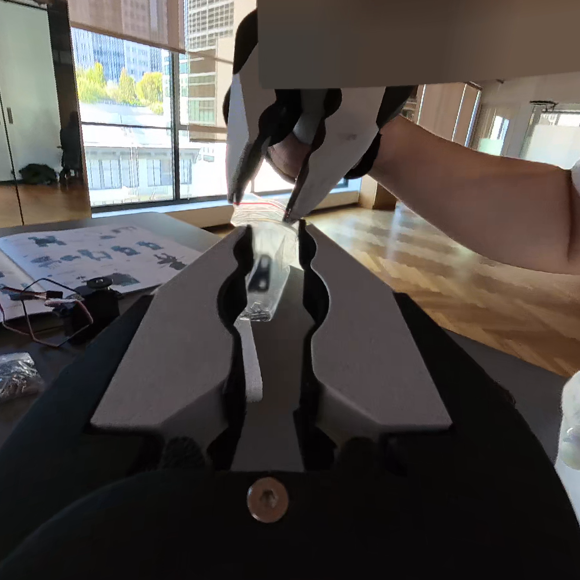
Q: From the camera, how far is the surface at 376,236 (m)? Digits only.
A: 4.6
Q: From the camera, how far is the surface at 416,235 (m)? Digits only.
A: 4.9
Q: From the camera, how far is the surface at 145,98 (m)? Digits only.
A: 3.4
